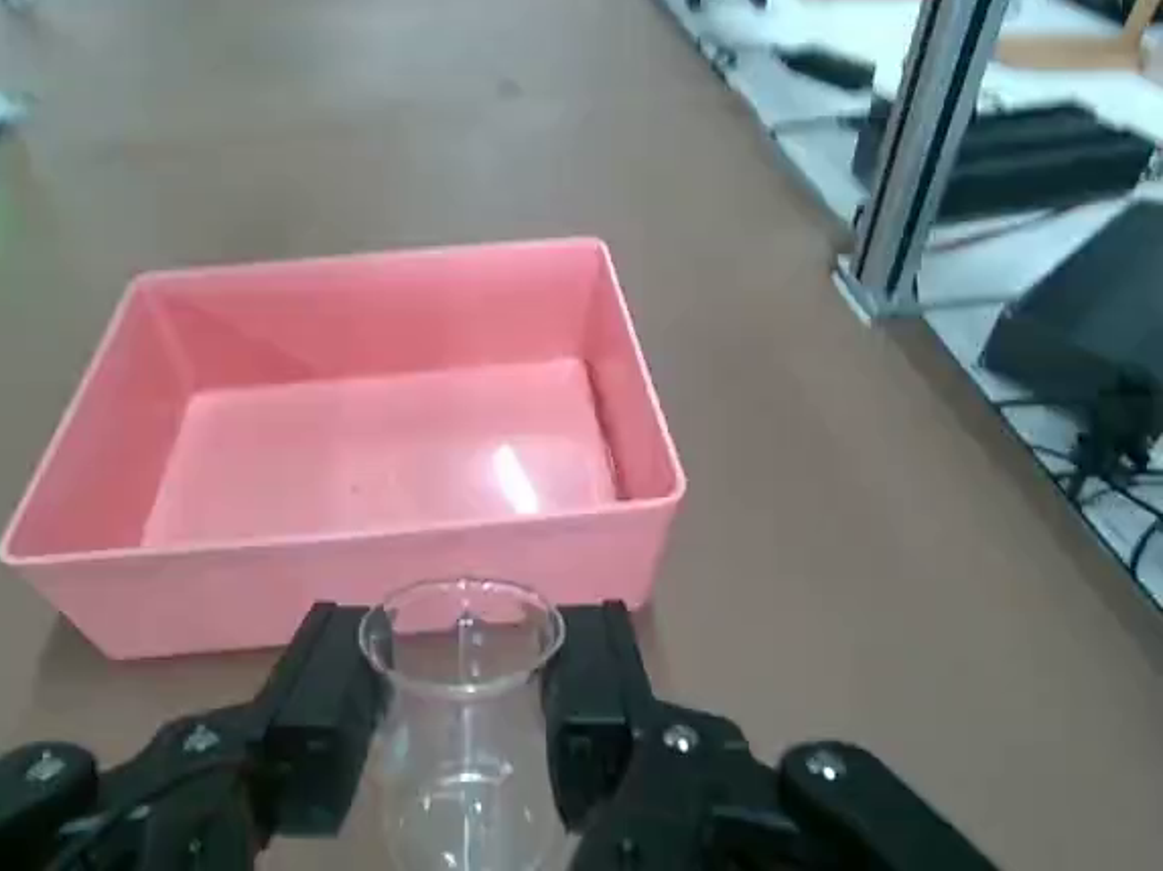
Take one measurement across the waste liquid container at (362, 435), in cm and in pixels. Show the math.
Physical size ≈ 31.9 cm
Opposite edges: (34, 477), (664, 415)
Apparent size = √((664 - 34)² + (477 - 415)²) = 633 px
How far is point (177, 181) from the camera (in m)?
0.859
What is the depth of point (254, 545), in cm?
35.4
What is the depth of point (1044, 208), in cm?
75.1
